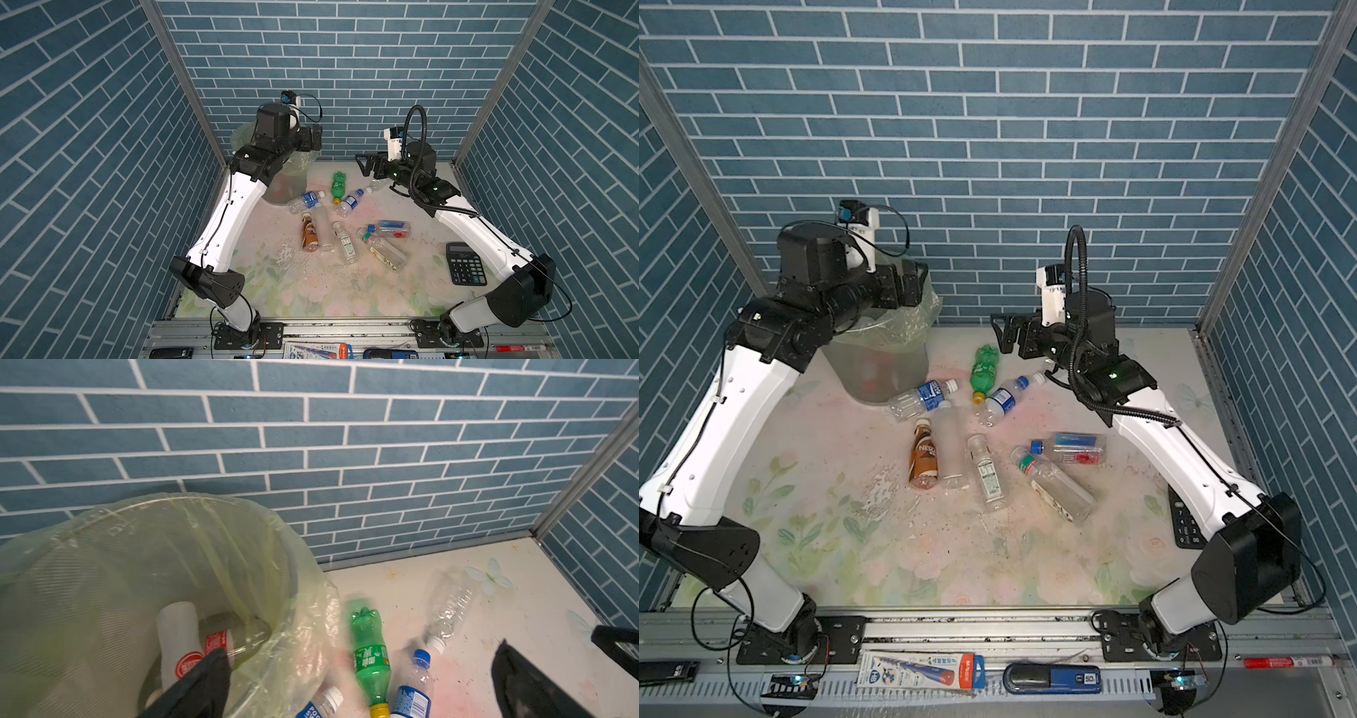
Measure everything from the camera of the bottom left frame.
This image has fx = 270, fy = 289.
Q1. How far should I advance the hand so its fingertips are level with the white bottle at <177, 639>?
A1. Around 20.6 cm.

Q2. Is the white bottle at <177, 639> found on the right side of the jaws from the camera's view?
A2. No.

